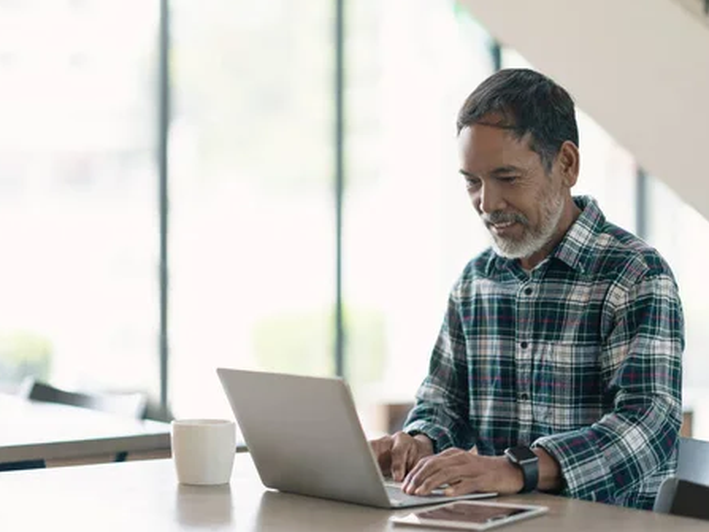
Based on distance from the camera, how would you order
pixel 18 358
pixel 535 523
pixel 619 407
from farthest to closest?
1. pixel 18 358
2. pixel 619 407
3. pixel 535 523

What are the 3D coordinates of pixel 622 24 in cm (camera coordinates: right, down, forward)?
(81, -73, 456)

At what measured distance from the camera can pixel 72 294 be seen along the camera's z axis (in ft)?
23.8

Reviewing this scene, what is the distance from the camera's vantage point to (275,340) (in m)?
7.69

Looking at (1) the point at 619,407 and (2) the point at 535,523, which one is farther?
(1) the point at 619,407

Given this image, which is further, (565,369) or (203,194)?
(203,194)

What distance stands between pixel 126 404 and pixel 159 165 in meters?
3.78

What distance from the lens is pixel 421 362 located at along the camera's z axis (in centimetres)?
795

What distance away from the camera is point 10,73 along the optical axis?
23.2 feet

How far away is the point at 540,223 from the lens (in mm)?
2660

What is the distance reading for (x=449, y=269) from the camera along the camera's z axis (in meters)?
8.02

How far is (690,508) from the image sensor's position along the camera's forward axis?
2090 mm

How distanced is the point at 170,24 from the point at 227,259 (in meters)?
1.19

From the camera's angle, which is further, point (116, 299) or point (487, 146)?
point (116, 299)

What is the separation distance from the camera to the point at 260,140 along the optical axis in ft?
24.9

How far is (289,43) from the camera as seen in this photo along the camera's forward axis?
7582mm

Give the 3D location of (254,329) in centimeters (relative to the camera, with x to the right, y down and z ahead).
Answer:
(-50, 32, 761)

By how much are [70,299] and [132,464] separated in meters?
4.85

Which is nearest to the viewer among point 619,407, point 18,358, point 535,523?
point 535,523

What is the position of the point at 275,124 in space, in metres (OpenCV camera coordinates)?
(-0.40, -0.71, 7.60)

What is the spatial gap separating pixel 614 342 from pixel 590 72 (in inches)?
87.7

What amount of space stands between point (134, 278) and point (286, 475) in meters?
5.21

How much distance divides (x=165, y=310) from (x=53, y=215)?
2.36 ft
